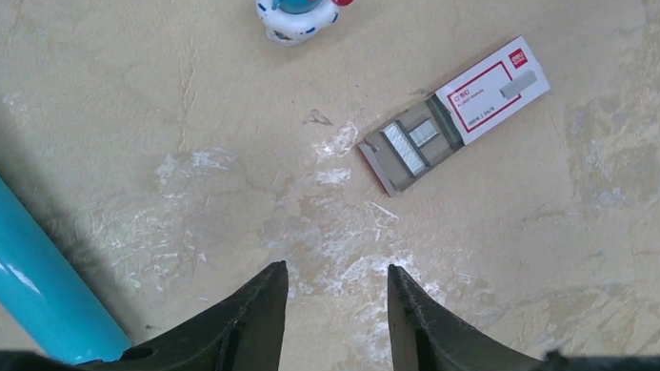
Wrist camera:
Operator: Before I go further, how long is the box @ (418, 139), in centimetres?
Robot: Around 12.5 centimetres long.
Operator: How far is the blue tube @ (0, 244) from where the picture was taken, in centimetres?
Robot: Depth: 19.4 centimetres.
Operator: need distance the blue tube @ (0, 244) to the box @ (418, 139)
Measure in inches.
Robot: Best guess: 9.0 inches.
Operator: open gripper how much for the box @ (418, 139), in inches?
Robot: Around 1.5 inches, I'd say.
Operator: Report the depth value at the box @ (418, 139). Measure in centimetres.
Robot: About 25.9 centimetres.
